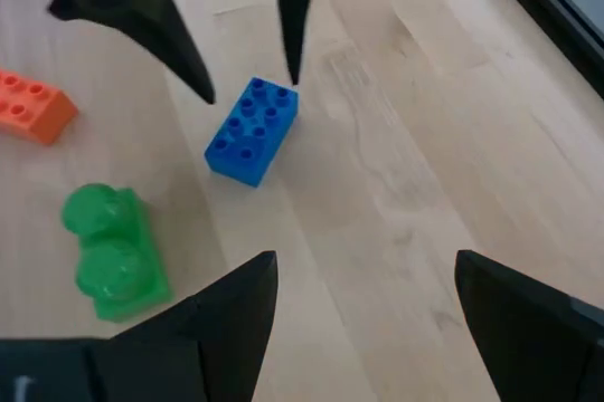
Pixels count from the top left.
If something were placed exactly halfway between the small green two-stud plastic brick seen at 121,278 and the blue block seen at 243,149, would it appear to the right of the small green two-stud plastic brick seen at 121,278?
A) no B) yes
B
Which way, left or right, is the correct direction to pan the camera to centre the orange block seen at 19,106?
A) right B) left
B
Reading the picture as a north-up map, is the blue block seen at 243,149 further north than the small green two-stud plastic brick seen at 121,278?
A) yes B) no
A
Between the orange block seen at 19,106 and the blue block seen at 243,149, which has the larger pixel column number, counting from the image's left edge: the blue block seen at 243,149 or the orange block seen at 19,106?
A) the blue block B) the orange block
A
